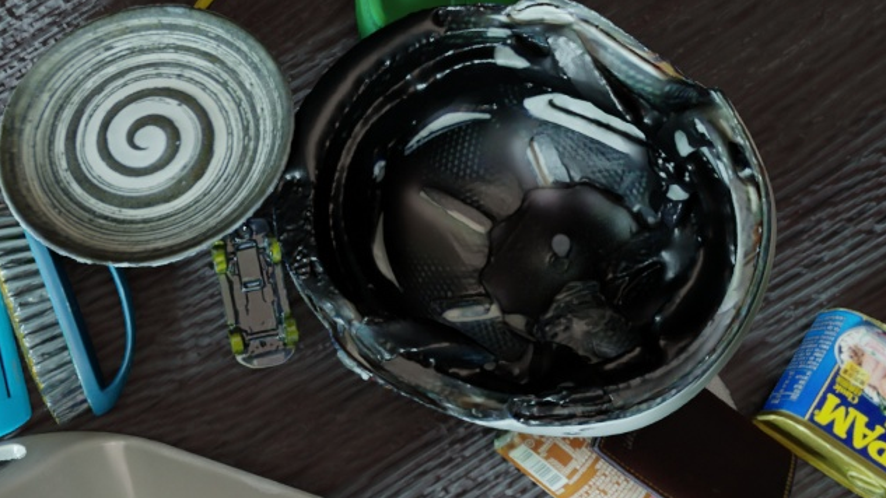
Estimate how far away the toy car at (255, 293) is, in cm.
77.9
